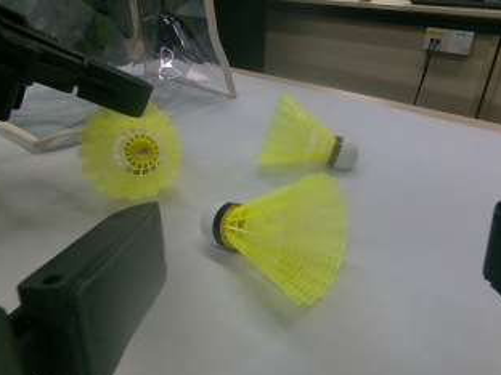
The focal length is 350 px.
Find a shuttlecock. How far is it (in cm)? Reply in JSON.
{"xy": [302, 241], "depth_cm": 19.8}
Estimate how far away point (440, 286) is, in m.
0.190
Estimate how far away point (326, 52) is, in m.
1.629
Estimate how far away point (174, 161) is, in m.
0.263
